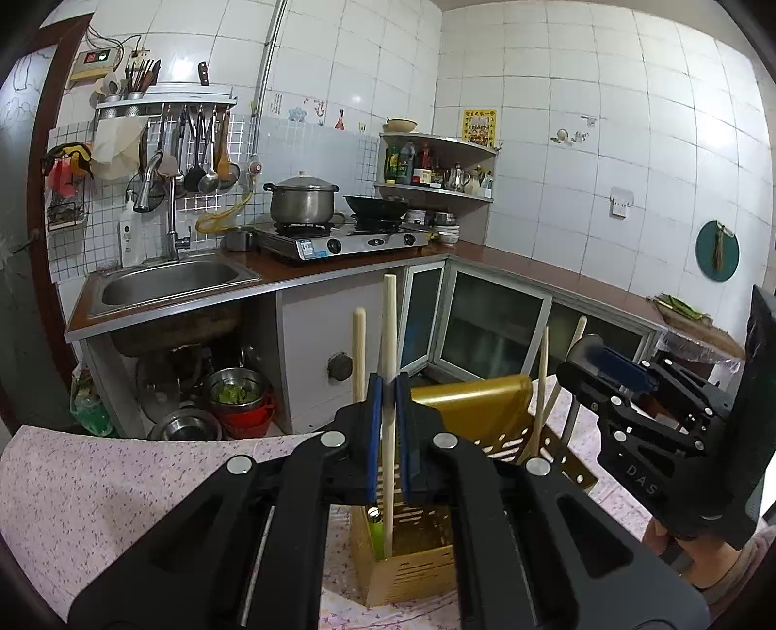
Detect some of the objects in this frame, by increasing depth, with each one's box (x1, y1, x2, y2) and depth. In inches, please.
1. gold plastic basket: [351, 375, 598, 607]; 7.2 in
2. stainless steel sink: [89, 252, 259, 317]; 32.3 in
3. black ladle: [183, 110, 206, 193]; 33.1 in
4. stainless steel pot: [148, 407, 223, 441]; 33.4 in
5. gas stove: [257, 221, 428, 261]; 34.9 in
6. red plastic bucket: [218, 394, 275, 439]; 37.1 in
7. stainless steel pot: [263, 171, 340, 224]; 38.3 in
8. stainless steel pot: [203, 368, 269, 415]; 40.1 in
9. stainless steel pot: [225, 226, 258, 252]; 42.5 in
10. black wok: [344, 195, 408, 221]; 50.3 in
11. stainless steel pot: [431, 211, 457, 226]; 73.0 in

